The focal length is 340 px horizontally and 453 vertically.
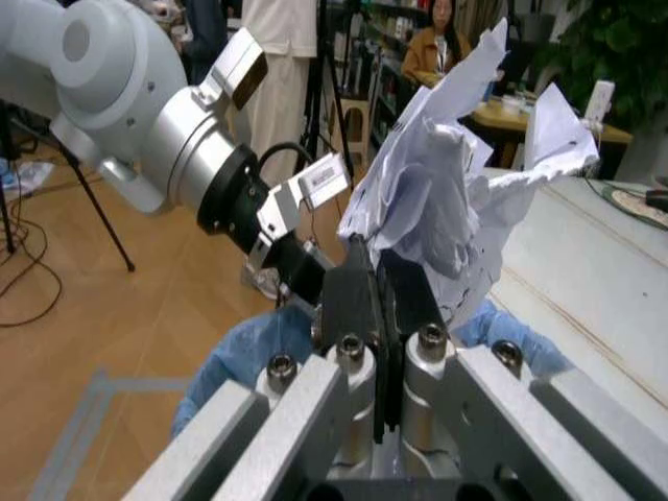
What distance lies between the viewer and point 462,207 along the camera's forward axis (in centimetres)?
13.7

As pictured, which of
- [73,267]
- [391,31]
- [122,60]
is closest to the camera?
[122,60]

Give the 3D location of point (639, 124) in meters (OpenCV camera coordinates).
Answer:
(2.115, -0.647, 2.317)

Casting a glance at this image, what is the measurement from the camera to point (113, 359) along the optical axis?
1.193 metres

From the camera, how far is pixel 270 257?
300mm

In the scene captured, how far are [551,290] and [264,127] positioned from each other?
111.3cm

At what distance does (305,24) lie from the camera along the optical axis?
3.920 feet

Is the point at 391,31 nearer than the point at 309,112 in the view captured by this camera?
No

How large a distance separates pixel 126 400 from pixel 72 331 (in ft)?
1.249

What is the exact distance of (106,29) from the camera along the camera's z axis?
0.251 m

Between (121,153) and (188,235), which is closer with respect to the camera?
(121,153)

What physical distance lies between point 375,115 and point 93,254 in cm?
254.5

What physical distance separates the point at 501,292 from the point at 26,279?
1.815 metres

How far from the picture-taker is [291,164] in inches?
56.92

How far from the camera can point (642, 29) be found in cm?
204.8

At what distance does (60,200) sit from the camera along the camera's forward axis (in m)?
1.890

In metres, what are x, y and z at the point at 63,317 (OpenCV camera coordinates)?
(-1.053, 0.199, 1.300)
